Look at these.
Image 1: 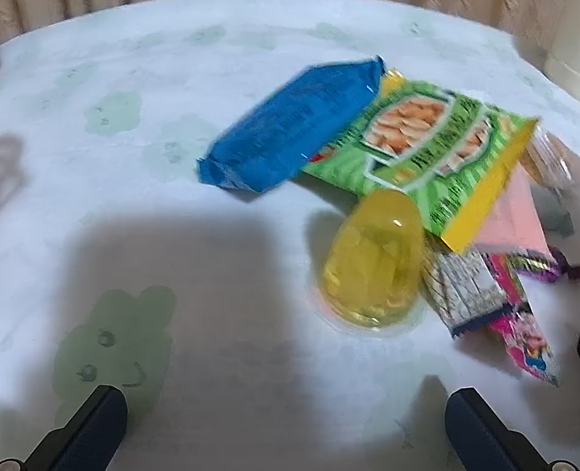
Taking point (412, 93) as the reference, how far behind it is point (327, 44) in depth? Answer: about 0.158 m
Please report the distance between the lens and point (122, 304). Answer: about 0.131 m
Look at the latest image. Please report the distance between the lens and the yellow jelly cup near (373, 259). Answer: about 0.115 m
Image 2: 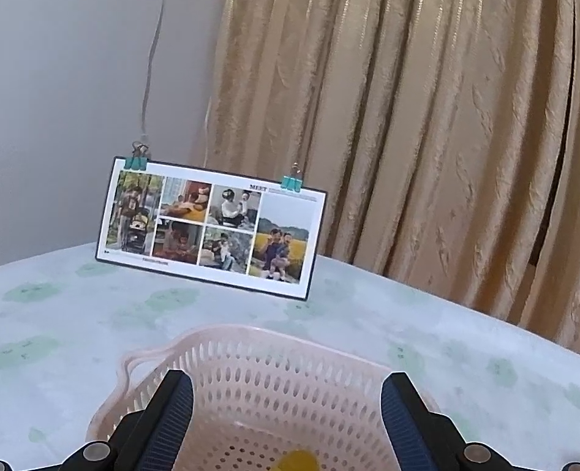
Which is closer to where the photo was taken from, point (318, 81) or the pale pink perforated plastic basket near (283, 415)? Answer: the pale pink perforated plastic basket near (283, 415)
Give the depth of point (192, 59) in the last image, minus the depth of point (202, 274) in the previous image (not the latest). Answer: 0.929 m
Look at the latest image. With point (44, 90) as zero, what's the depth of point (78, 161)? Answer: about 0.148 m
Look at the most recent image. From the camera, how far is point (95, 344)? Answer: about 0.290 m
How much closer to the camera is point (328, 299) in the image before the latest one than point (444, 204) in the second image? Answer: 0.782 m
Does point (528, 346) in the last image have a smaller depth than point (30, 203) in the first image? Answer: no
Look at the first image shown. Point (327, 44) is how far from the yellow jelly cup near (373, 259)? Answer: about 0.286 m
